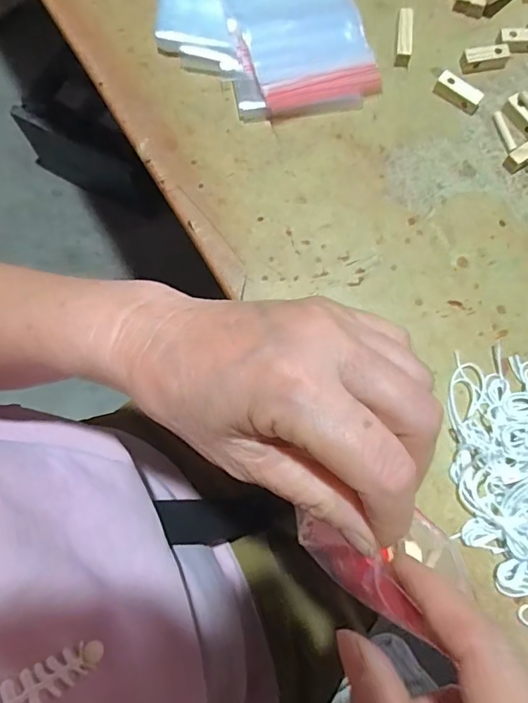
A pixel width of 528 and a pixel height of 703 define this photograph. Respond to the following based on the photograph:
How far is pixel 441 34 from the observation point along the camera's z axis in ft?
1.174

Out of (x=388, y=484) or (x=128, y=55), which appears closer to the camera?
(x=388, y=484)

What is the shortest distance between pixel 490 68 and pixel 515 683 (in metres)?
0.368

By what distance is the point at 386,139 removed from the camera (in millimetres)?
336

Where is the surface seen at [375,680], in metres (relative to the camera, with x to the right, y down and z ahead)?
(0.035, 0.103, 0.157)

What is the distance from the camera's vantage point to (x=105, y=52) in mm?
346

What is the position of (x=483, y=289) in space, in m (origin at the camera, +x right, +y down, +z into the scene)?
(0.135, -0.038, 0.308)

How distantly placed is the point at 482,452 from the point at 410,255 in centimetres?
12.6

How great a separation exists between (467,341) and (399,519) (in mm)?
165

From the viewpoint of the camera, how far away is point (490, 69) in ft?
1.140

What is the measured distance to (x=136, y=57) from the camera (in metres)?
0.348

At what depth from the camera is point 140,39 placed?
350 millimetres

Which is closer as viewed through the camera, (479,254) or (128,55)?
(479,254)

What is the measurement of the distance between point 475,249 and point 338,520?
0.211 meters

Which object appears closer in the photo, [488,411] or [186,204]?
[488,411]

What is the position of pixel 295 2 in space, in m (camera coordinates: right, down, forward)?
(0.021, -0.235, 0.336)

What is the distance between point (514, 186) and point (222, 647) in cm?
38.0

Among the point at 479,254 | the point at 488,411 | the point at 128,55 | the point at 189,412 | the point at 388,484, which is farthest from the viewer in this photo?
the point at 128,55

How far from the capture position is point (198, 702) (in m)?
0.274

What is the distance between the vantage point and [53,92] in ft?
3.398

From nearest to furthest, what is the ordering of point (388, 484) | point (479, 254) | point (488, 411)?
point (388, 484) → point (488, 411) → point (479, 254)

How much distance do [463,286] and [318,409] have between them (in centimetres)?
19.3

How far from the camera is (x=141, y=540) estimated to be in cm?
30.4
